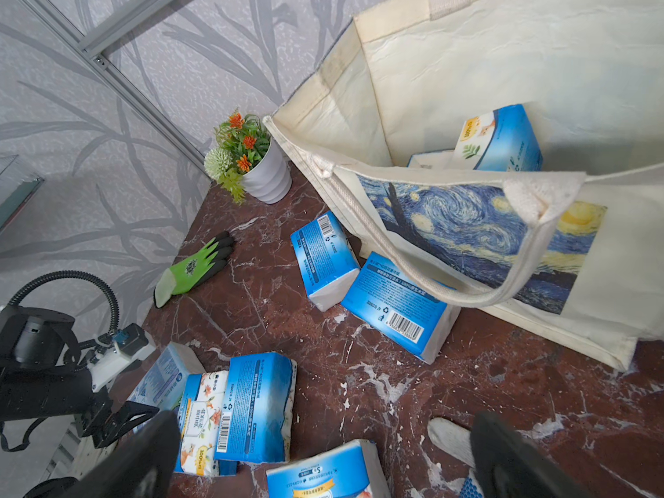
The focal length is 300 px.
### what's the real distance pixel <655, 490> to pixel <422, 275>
27.2 centimetres.

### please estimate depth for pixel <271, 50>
58.2 centimetres.

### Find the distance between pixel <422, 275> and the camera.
33.2 centimetres.

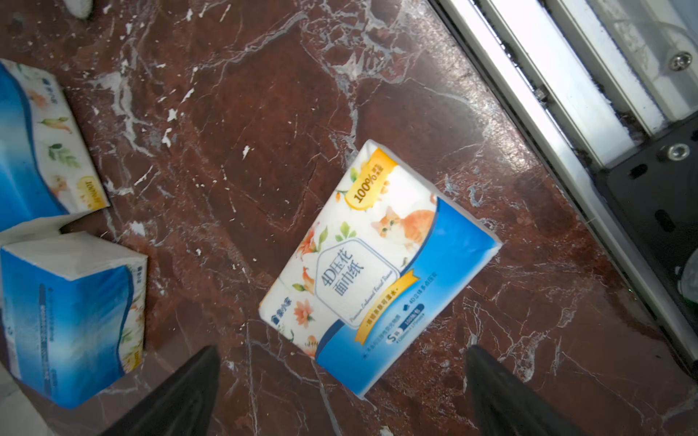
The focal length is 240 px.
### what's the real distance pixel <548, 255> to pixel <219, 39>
31.5 centimetres.

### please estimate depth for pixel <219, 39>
21.1 centimetres.

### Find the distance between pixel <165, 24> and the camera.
22.0 centimetres.

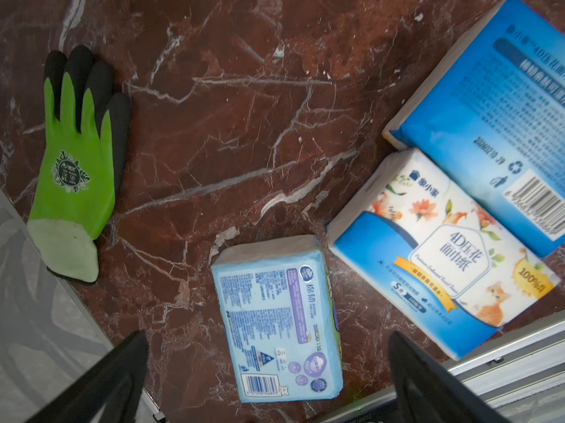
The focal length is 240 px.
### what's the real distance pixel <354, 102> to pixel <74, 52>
28.6 centimetres.

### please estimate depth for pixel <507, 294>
17.2 centimetres.

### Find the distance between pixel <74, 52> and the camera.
23.1 centimetres.

